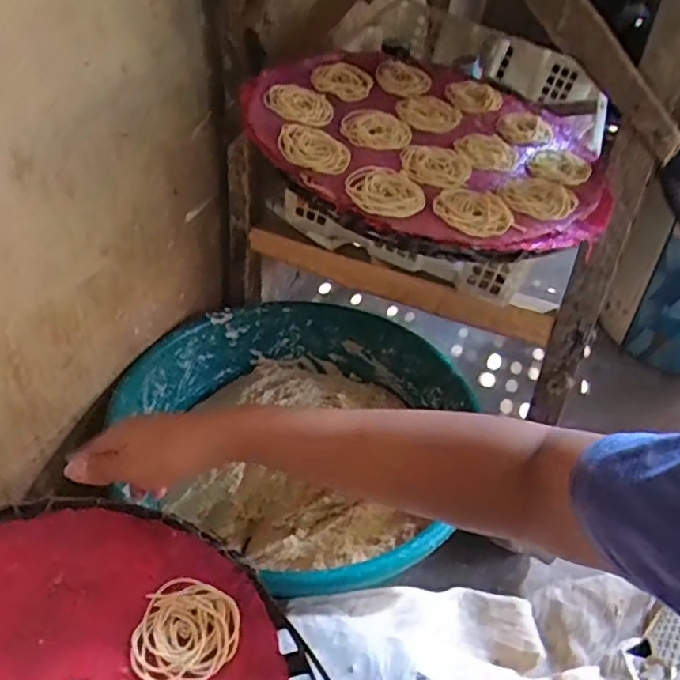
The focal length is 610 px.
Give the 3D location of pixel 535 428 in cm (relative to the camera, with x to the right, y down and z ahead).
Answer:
(13.1, 5.9, 40.9)

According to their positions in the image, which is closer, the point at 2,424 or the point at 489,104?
the point at 2,424

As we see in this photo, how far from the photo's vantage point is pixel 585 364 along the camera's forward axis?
40.97 inches

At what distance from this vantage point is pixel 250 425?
431 mm

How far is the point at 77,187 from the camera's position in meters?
0.594

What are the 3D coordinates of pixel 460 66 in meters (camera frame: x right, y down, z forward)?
(0.142, -0.323, 0.720)

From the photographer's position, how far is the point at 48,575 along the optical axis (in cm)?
43.6

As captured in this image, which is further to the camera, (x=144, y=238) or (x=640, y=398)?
(x=640, y=398)

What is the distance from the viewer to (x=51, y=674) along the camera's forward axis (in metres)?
0.385

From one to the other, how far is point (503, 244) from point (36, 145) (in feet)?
1.358

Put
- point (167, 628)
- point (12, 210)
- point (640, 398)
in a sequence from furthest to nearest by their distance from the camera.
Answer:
point (640, 398)
point (12, 210)
point (167, 628)

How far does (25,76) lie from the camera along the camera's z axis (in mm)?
510

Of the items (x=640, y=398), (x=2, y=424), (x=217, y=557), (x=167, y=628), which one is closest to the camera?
(x=167, y=628)

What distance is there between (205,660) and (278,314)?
20.89 inches

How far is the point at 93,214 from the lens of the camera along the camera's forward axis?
62.4 centimetres

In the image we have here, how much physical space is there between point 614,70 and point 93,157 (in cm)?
48.7

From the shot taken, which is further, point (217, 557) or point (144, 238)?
point (144, 238)

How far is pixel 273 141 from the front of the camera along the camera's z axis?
0.545 m

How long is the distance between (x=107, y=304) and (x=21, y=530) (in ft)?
0.956

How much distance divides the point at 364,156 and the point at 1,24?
312 millimetres

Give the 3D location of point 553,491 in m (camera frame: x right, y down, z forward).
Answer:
(0.134, 0.095, 0.382)

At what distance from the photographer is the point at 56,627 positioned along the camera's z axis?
0.407 meters

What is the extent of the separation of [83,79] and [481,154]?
0.379m
